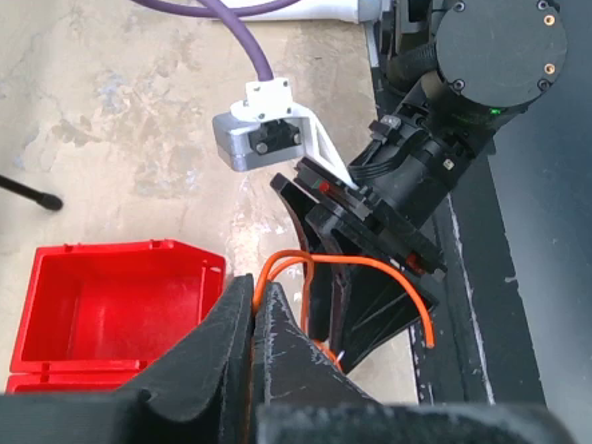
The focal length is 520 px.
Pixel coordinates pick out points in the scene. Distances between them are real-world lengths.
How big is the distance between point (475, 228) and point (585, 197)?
12.3 cm

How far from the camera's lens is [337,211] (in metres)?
0.268

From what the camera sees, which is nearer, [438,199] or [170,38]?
[438,199]

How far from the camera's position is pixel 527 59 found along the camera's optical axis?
224mm

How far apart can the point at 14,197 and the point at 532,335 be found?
0.597 meters

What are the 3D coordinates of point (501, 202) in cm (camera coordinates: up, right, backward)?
(2.1, 21.9, -55.8)

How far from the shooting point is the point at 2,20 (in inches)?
29.78

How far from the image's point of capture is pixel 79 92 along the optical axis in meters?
0.683

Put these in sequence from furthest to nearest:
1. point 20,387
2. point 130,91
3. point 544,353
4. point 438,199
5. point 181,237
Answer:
point 130,91, point 181,237, point 544,353, point 20,387, point 438,199

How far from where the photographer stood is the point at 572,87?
610 mm

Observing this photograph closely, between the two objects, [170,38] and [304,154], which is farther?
[170,38]

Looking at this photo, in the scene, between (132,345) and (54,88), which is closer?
(132,345)

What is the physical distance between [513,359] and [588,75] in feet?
1.165

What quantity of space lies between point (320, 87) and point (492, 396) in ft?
1.308

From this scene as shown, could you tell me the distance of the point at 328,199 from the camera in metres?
0.276

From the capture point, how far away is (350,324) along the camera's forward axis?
312 millimetres

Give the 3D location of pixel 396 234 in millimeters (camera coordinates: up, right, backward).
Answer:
(-7, 55, -290)

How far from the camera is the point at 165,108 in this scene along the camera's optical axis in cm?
65.9

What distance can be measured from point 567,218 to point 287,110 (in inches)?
16.02

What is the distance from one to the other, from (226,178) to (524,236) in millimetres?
331

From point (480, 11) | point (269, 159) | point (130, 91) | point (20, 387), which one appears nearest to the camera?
point (480, 11)

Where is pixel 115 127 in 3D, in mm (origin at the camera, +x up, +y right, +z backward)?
(120, -230, -654)

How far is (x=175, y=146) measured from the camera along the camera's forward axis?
0.634m
